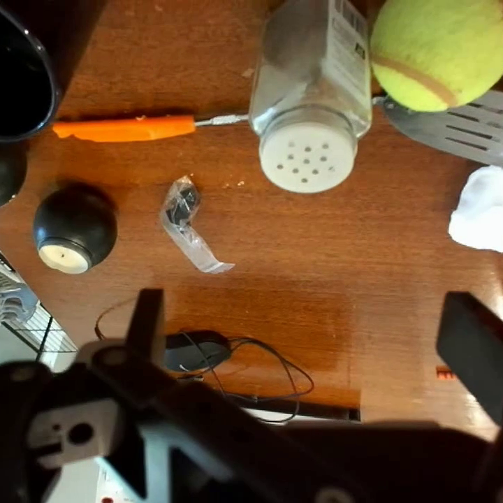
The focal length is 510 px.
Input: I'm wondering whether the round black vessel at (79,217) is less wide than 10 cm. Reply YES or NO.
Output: YES.
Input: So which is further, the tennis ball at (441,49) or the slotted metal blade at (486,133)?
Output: slotted metal blade
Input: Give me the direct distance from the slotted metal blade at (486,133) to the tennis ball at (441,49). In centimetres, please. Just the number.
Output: 11.5
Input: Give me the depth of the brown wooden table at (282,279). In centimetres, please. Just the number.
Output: 49.6
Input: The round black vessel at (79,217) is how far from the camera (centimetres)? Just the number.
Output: 40.1
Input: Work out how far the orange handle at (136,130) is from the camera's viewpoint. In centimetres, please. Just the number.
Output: 34.3
